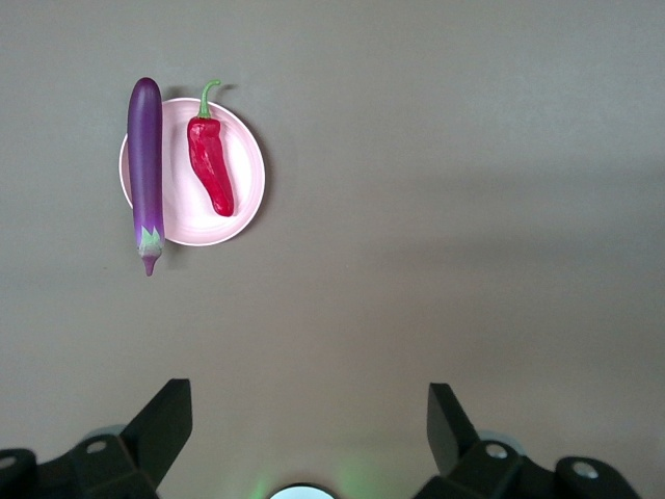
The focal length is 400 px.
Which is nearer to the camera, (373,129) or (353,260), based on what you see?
(373,129)

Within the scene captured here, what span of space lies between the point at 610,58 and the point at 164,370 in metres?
0.79

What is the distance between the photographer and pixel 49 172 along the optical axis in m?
0.56

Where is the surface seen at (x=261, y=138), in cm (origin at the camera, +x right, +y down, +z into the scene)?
(-10.3, -15.9, 55.5)

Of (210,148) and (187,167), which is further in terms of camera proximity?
(187,167)

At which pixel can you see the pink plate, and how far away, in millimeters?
(234, 177), 562 millimeters

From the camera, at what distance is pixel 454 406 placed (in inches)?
5.07

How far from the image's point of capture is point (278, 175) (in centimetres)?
56.8

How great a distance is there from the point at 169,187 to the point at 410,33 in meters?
0.39

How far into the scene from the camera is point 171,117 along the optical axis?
1.754 feet

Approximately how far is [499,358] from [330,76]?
496 millimetres

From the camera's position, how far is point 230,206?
1.829 feet

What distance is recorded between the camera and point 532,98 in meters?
0.54

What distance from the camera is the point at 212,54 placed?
1.729 feet

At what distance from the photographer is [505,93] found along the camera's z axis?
0.54 m

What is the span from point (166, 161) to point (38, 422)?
0.50 meters

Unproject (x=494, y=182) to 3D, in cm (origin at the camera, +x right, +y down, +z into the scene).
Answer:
(22.5, -10.2, 57.2)

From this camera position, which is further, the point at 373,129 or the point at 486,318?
the point at 486,318
